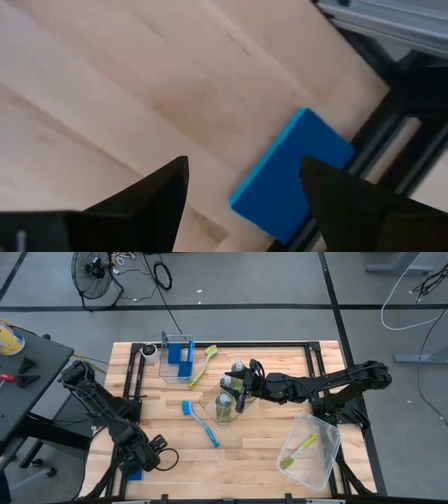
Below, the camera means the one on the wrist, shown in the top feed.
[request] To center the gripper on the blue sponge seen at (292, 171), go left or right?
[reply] Right
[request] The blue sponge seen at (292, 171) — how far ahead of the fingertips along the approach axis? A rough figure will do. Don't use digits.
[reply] Seventy-six millimetres
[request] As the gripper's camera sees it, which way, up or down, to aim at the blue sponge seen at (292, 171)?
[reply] Down
